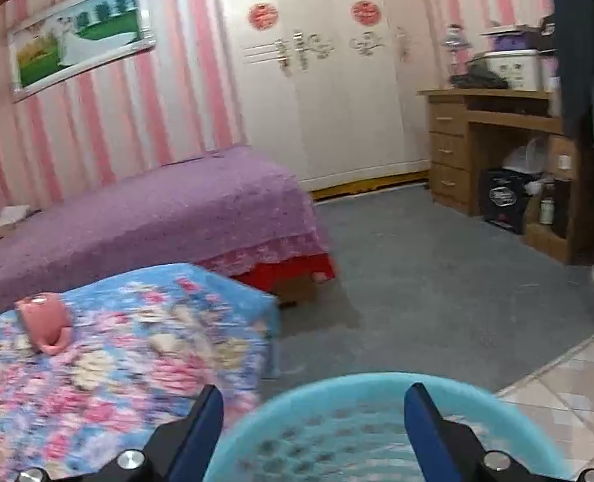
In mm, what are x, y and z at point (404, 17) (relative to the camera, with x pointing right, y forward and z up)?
(788, 2342, 1757)

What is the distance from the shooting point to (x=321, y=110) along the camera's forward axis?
2.435 meters

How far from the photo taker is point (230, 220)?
1.106 meters

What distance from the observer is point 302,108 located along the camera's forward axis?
240.1cm

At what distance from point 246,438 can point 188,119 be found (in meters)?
2.929

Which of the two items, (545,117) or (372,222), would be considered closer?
(545,117)

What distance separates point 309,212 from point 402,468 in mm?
914

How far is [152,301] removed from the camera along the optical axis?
18.16 inches

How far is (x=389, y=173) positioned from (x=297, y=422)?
2.619m

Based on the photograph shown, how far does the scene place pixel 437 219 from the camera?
1.958 m

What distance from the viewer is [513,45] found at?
5.036ft

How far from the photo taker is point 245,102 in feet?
7.543

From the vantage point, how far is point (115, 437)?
246 millimetres

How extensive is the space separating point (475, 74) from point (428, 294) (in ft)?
4.490

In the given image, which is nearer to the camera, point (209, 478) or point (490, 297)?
point (209, 478)

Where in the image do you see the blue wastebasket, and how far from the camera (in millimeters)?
(251, 438), 239 millimeters

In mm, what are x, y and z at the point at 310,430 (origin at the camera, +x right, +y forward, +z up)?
(10, 269, -154)

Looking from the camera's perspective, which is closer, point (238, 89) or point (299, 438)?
point (299, 438)
